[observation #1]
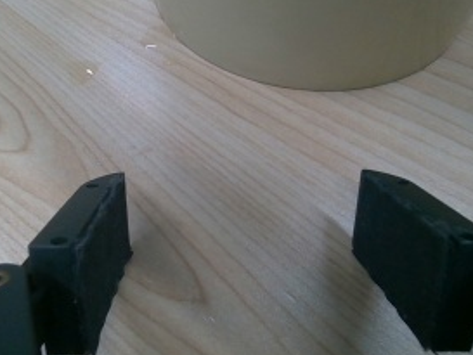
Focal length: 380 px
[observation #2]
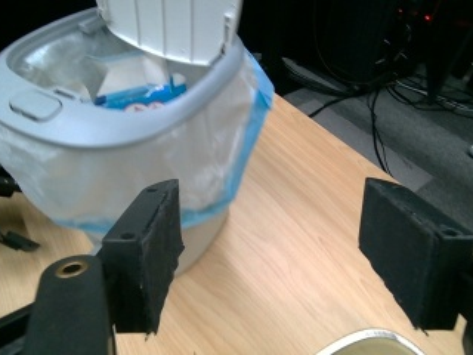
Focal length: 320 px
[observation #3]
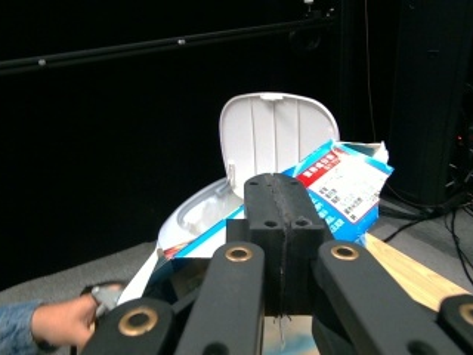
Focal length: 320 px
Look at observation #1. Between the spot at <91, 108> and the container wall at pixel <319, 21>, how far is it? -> around 8.1cm
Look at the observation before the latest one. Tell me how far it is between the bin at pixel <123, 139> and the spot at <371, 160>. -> around 145.0cm
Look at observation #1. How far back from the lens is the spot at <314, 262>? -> around 10.7cm
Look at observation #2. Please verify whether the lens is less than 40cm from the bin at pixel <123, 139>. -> yes
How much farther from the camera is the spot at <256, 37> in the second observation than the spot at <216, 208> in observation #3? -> 124.2cm
